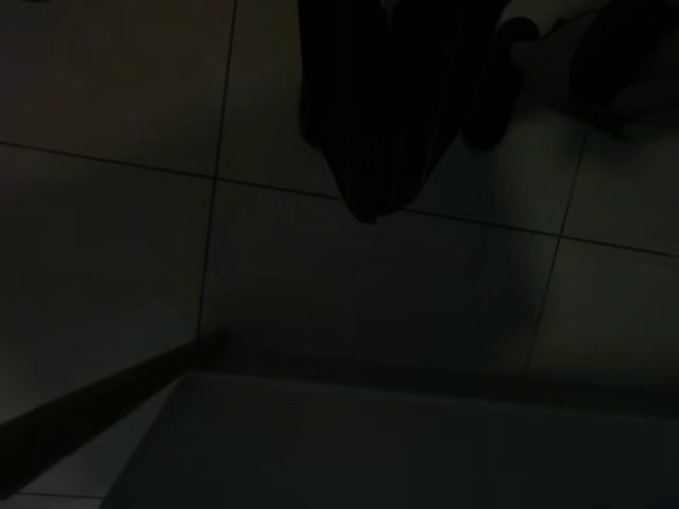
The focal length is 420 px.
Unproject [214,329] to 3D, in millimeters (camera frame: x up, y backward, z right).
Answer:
(-108, -685, -202)

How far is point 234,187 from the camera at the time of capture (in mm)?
639

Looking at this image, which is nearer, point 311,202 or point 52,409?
point 52,409

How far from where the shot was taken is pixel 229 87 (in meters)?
0.607

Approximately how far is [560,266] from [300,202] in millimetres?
457

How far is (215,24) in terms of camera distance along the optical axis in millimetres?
588

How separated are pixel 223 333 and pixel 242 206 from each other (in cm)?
21.1

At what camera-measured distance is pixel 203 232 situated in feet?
2.129

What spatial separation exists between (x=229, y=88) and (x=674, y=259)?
31.61 inches

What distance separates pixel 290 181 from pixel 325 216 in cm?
7.6

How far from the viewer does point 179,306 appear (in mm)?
669

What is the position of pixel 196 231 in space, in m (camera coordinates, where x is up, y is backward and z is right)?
(0.049, -0.647, -0.219)

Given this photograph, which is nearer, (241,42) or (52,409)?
(52,409)

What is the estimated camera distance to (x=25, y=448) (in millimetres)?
287

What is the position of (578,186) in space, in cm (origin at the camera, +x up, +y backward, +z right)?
(12.8, -68.7, 39.7)

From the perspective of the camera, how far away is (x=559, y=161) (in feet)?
2.218

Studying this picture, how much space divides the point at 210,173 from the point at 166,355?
273 mm

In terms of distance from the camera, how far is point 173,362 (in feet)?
1.679

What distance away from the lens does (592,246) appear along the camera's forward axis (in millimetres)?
714

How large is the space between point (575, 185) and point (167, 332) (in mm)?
710
